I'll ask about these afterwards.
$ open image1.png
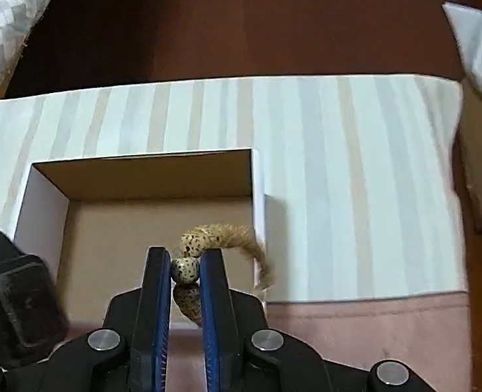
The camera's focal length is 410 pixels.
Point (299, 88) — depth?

39 cm.

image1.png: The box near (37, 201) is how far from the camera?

30 cm.

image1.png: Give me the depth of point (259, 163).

27 cm.

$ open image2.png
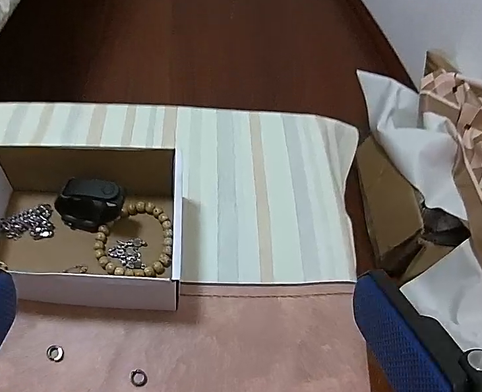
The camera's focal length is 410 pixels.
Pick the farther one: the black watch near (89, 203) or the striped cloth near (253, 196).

The striped cloth.

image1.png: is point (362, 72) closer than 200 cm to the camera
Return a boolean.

True

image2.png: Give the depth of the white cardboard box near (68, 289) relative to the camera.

29 cm.

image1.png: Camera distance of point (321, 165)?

35 cm.

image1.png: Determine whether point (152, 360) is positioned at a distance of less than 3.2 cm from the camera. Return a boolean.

False

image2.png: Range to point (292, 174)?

44 cm.

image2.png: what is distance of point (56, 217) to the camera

37 cm.

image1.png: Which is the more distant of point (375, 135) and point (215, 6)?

Point (215, 6).

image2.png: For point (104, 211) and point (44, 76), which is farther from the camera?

Point (44, 76).

